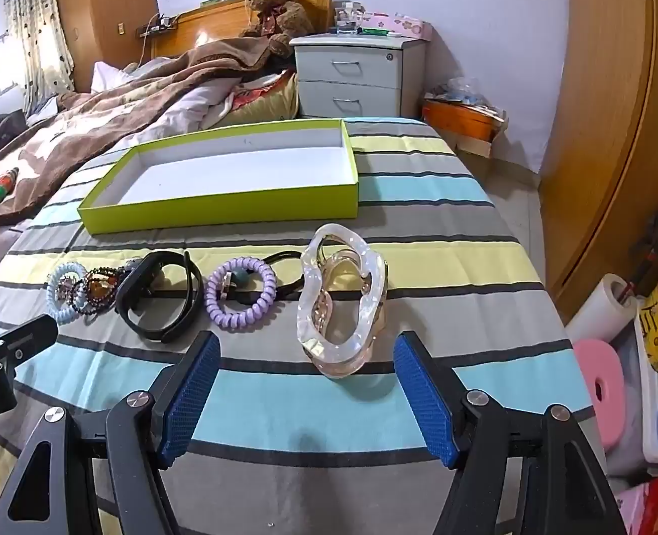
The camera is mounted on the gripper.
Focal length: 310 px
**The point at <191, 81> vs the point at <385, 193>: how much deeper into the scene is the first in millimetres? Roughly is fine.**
479 millimeters

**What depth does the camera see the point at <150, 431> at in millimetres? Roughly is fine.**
62 millimeters

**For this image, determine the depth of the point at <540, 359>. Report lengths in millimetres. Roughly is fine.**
158 millimeters

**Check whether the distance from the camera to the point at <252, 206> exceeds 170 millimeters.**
yep

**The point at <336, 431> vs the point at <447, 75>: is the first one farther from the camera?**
nope

